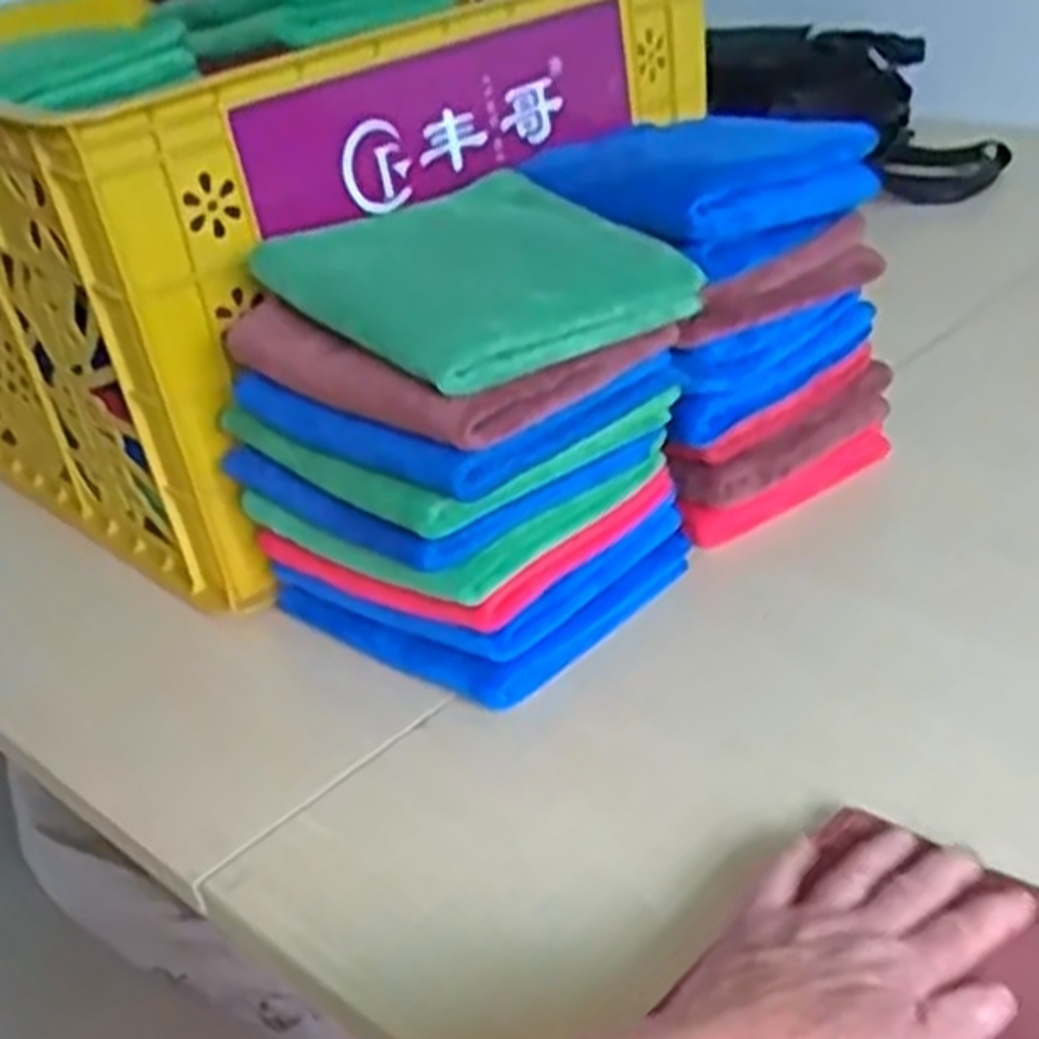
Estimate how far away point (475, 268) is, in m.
0.599
